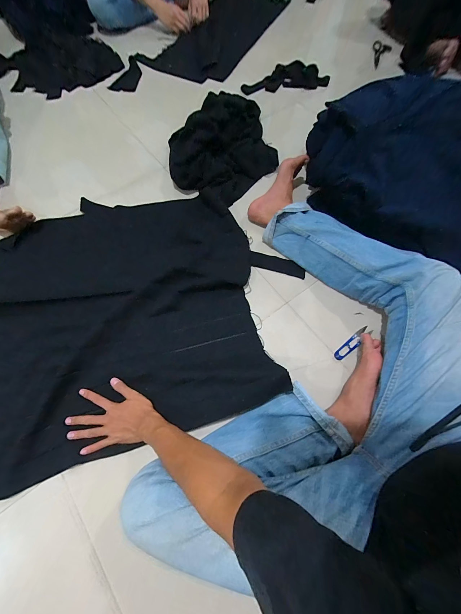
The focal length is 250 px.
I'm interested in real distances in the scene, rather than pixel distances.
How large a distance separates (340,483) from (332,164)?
30.88 inches

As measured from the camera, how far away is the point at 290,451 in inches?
17.67

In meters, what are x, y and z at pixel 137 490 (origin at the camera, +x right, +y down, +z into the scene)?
(-0.145, 0.288, 0.397)

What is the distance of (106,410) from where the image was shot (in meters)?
0.521

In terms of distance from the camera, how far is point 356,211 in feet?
2.321

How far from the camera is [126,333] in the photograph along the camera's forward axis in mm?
596

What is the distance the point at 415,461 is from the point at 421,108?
73.5 cm

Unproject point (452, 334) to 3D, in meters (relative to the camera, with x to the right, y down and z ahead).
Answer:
(0.418, 0.053, 0.478)

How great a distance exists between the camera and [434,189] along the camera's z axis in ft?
2.082

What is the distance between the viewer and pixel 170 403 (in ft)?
1.740

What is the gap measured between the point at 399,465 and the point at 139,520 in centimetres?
40.7

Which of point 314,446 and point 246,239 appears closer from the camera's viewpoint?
point 314,446

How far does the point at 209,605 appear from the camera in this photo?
0.441 metres

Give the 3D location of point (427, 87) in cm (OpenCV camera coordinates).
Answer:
(45.4, -50.6, 58.4)

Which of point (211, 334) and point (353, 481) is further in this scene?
point (211, 334)

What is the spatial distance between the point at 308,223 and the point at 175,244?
352 mm

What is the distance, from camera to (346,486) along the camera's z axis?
0.393 metres

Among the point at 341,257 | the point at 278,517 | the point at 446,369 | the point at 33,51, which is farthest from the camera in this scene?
the point at 33,51

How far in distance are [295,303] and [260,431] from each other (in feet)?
1.039

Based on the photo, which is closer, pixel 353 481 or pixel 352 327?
pixel 353 481

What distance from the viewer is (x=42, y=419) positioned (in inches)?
20.78

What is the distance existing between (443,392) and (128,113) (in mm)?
1279

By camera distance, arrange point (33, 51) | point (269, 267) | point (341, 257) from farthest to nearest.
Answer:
point (33, 51) → point (269, 267) → point (341, 257)
